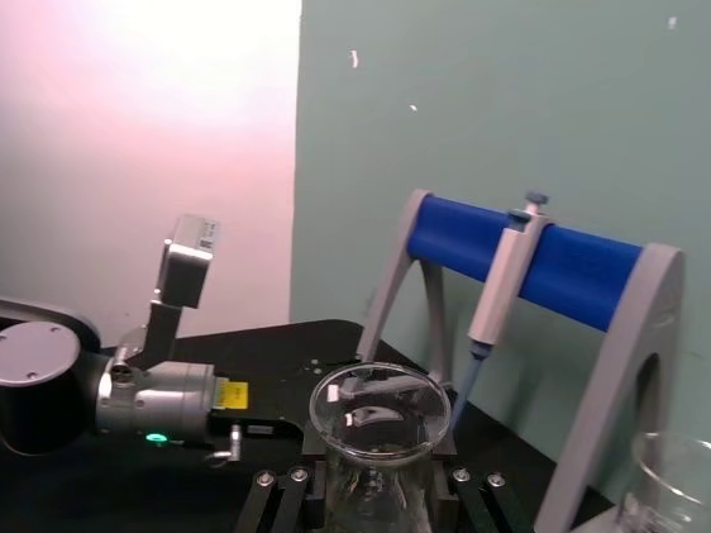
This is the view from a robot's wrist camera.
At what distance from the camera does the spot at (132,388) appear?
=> 0.34 m
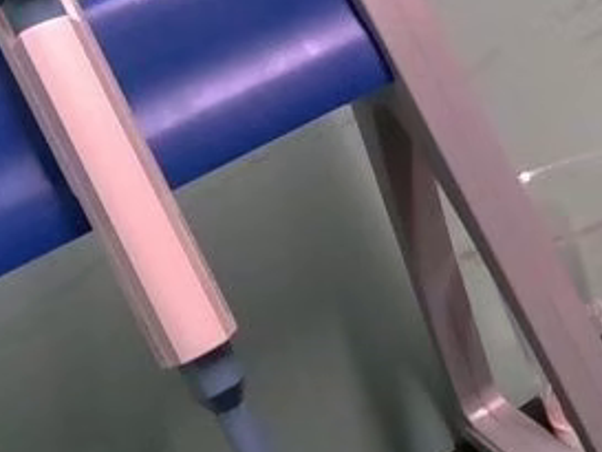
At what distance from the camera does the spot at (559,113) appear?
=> 0.46 m
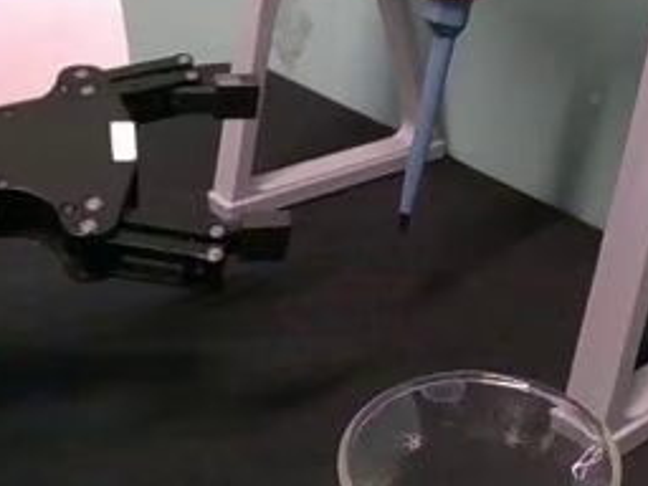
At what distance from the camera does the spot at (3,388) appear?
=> 0.45 m
